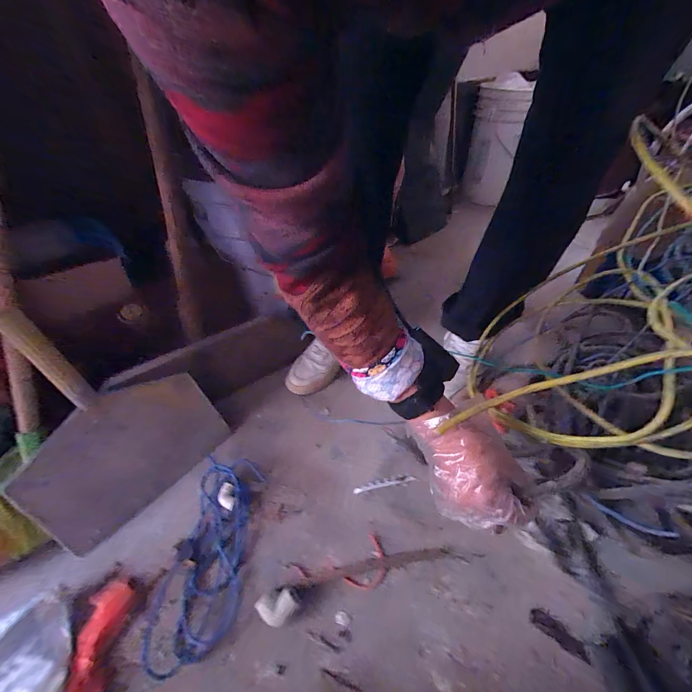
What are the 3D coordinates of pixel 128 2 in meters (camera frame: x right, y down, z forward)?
(-0.084, -0.133, 0.119)

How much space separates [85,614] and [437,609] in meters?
0.424

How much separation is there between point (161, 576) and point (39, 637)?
0.118 m

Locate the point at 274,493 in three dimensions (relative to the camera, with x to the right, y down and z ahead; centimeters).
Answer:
(-11.2, 22.9, 47.6)

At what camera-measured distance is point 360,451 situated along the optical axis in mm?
516

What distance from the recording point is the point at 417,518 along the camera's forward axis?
449 mm

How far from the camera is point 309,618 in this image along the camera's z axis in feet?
1.226

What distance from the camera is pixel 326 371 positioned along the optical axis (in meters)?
0.600

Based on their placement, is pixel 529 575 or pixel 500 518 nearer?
pixel 500 518

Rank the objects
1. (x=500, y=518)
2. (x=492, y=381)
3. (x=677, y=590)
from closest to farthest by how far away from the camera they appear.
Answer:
(x=500, y=518), (x=677, y=590), (x=492, y=381)

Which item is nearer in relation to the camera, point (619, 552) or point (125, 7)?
point (125, 7)

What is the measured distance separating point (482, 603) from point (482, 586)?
0.057 feet

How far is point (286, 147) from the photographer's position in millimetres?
168

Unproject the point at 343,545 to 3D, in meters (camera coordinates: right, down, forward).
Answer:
(-0.003, 0.279, 0.428)

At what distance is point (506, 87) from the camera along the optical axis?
1.033 meters

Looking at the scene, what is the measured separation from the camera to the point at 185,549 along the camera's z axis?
1.386 ft

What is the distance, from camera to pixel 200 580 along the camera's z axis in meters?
0.401

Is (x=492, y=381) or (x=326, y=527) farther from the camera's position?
(x=492, y=381)

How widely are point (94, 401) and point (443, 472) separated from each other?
47.6 cm

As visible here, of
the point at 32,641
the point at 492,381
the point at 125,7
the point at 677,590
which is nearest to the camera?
the point at 125,7

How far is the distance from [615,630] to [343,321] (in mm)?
478

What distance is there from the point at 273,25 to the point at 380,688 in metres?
0.552

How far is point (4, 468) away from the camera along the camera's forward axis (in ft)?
1.309
